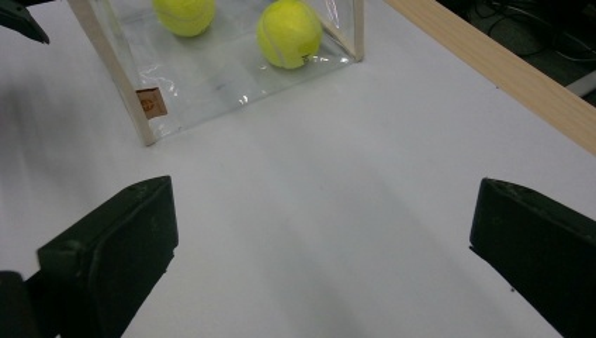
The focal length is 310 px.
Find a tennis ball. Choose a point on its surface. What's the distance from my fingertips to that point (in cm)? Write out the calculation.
Where the fingertips would meet: at (321, 186), depth: about 11.2 cm
Tennis ball: at (288, 26), depth: about 28.8 cm
Forward = object depth - fingertip depth = 28.8 - 11.2 = 17.6 cm
Right of the fingertips: about -1.7 cm
Down from the fingertips: about -14.1 cm
Distance = sqrt(forward^2 + right^2 + down^2) = sqrt(17.6^2 + (-1.7)^2 + (-14.1)^2) = 22.6 cm
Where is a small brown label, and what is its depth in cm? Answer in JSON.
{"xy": [149, 95], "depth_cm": 24.5}
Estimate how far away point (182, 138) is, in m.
0.287
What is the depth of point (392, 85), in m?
0.329
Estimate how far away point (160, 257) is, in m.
0.078
